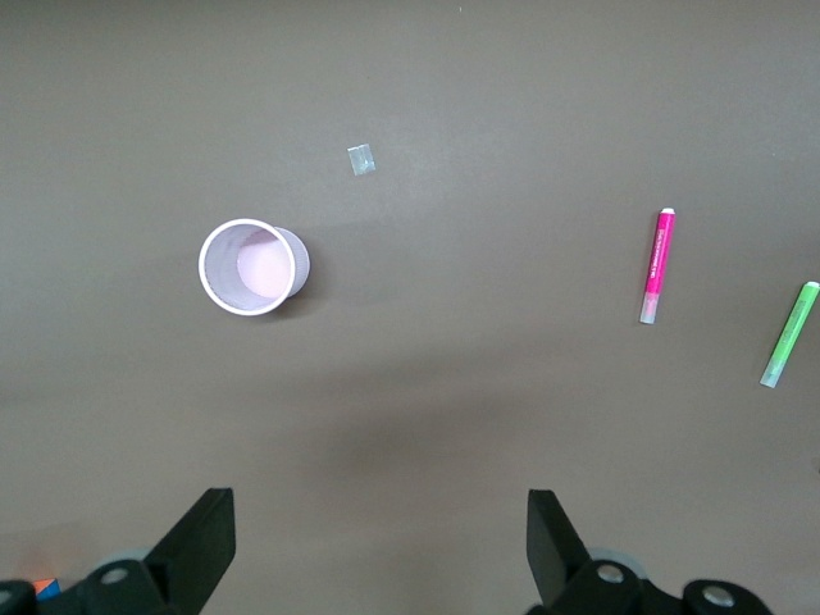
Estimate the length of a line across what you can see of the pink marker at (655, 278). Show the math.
Physical size: about 13.2 cm
Edges: (647, 323), (668, 208)
Size in the image = sqrt((668 - 647)^2 + (323 - 208)^2) = 117 px
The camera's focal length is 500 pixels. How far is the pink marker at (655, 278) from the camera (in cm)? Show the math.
Depth = focal length * physical size / size in the image = 500 * 13.2 / 117 = 56.4 cm
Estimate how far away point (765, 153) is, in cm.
54.9
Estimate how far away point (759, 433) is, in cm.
59.7
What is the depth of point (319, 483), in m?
0.594
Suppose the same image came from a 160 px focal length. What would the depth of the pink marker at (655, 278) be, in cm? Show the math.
Depth = focal length * physical size / size in the image = 160 * 13.2 / 117 = 18.1 cm
